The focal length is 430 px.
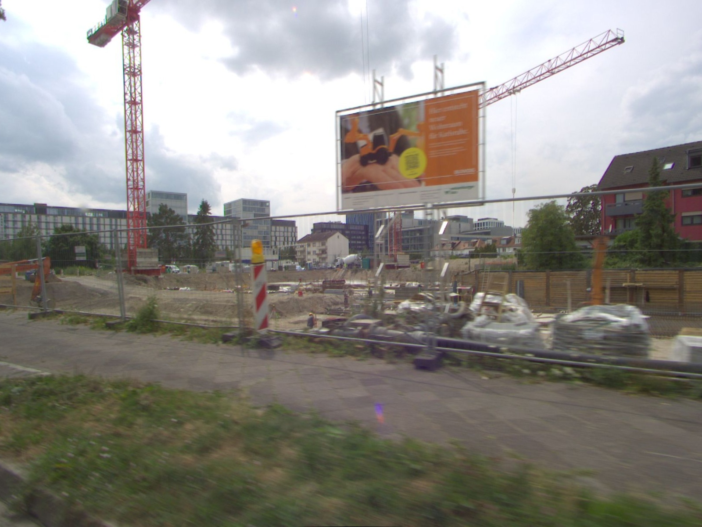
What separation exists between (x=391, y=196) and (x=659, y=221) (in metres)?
34.4

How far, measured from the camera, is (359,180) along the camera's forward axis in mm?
8999

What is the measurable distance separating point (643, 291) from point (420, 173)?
3253 cm

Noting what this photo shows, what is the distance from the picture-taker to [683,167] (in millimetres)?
45394

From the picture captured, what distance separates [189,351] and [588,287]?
117 feet

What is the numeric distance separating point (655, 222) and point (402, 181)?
113ft

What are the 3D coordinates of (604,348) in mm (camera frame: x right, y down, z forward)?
(3409, 1100, 5797)

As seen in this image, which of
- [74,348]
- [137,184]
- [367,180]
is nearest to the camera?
[74,348]

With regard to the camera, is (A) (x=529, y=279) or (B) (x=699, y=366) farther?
(A) (x=529, y=279)

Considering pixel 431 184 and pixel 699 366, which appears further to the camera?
pixel 431 184

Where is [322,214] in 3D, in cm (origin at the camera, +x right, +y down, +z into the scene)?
(-42, -69, 637)

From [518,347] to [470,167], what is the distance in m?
3.46

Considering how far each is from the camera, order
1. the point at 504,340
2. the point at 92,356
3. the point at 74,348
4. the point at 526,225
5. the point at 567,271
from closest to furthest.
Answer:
the point at 504,340 < the point at 92,356 < the point at 74,348 < the point at 567,271 < the point at 526,225

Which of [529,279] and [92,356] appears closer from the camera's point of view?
[92,356]

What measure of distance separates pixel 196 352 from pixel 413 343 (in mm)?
3222

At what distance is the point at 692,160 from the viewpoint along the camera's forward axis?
147ft

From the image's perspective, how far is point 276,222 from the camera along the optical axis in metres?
6.72

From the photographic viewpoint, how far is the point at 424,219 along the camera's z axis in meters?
5.47

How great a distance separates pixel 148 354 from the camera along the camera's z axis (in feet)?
20.8

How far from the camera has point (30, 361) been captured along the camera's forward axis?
241 inches

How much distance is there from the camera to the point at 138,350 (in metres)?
6.66

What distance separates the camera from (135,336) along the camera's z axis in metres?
7.97

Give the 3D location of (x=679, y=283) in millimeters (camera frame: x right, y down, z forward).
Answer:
(24160, 1424, 31747)
